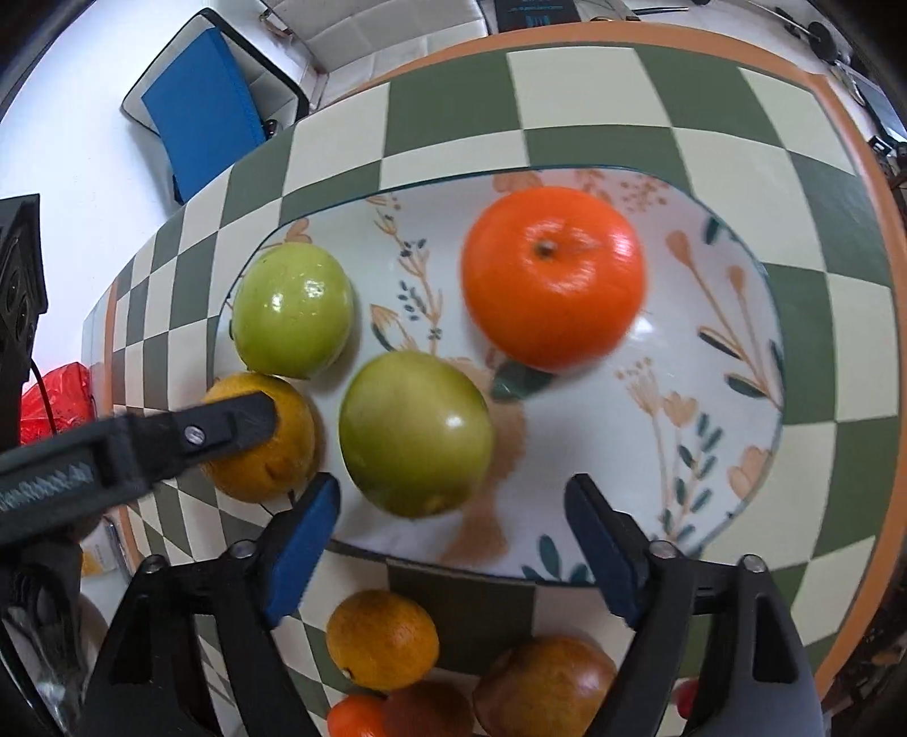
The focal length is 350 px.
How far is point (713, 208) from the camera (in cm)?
11.3
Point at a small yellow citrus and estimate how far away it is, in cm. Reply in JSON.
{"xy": [382, 638], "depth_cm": 12.6}
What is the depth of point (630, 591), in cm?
6.2
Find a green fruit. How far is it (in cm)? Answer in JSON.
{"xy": [416, 433], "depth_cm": 10.0}
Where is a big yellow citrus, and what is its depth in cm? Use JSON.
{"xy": [283, 460], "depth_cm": 13.4}
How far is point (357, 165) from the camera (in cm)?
17.4
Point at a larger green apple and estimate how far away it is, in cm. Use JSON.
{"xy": [292, 309], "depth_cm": 12.3}
